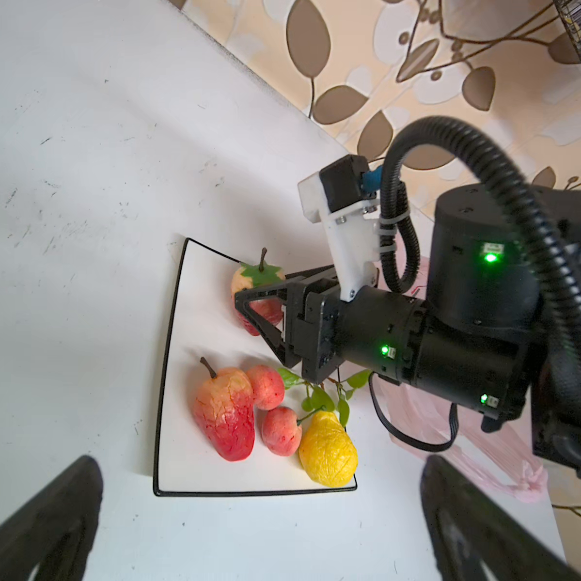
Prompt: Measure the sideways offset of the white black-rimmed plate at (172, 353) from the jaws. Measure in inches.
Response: left 3.1 in

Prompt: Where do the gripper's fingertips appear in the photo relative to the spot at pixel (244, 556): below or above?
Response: above

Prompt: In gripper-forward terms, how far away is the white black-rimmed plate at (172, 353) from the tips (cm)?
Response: approximately 18.0 cm

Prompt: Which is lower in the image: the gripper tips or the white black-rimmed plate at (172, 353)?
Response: the gripper tips

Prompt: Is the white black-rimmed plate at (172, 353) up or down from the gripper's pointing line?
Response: down

